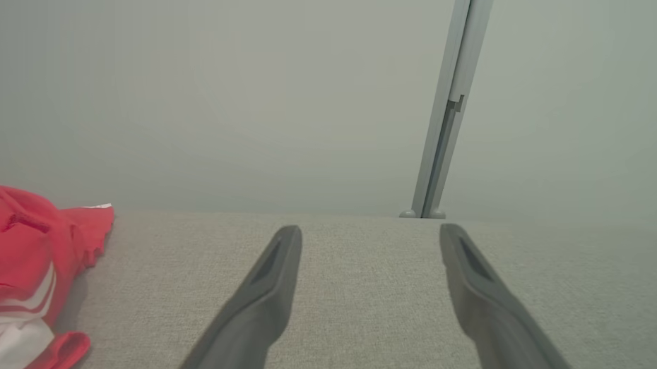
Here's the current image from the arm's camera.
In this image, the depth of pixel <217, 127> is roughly 26 inches.
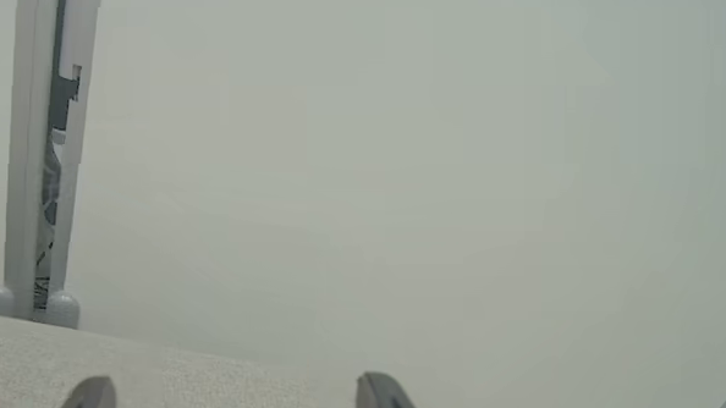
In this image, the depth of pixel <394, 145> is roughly 28 inches.
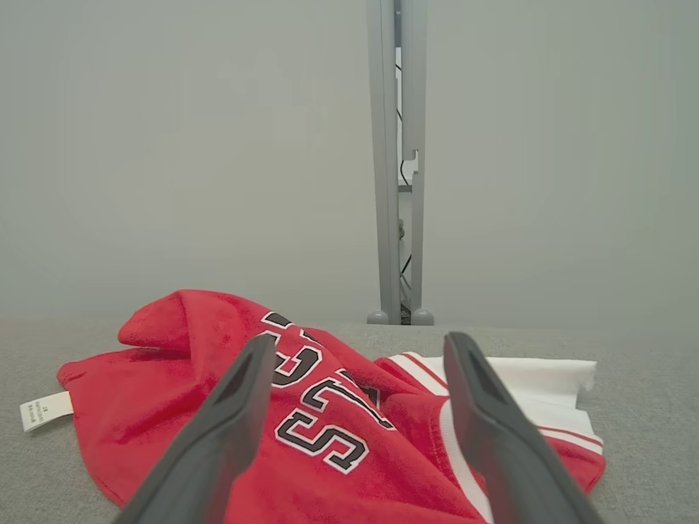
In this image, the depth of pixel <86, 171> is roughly 28 inches.
